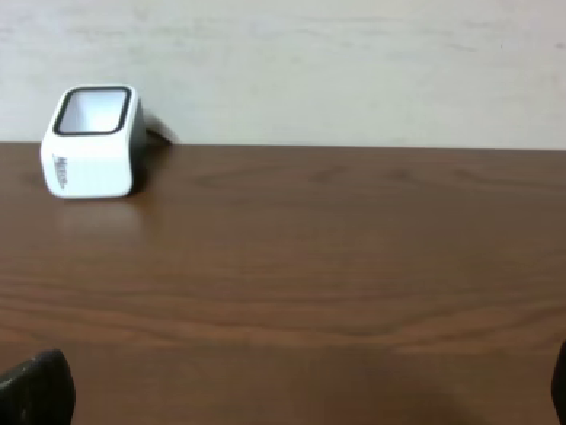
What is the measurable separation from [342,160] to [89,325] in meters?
0.336

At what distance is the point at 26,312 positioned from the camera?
1.148ft

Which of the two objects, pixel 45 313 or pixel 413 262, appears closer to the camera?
pixel 45 313

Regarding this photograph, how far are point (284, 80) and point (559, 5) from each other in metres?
0.308

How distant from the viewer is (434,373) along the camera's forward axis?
290 mm

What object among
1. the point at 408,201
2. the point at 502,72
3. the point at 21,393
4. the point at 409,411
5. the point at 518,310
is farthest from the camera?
the point at 502,72

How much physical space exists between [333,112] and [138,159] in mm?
233

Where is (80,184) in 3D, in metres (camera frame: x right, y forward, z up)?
(-0.199, 0.476, 0.028)

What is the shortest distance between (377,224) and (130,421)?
26.6 centimetres

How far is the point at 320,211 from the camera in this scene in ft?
1.515

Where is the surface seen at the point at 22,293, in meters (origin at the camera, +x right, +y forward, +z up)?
(-0.199, 0.368, -0.062)

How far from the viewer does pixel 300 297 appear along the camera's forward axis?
13.96 inches

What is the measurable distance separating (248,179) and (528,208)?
0.292 metres

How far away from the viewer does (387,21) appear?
0.512m

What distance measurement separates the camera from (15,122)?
1.995ft

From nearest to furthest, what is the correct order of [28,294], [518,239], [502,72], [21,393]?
[21,393] → [28,294] → [518,239] → [502,72]

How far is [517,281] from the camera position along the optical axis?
14.26 inches

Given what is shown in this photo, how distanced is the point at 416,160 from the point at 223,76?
0.249 metres

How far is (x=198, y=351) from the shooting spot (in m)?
0.312

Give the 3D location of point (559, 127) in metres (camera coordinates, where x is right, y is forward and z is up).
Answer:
(0.338, 0.560, 0.104)

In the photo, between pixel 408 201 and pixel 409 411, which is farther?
pixel 408 201

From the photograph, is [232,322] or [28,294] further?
[28,294]

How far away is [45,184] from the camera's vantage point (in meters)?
0.524
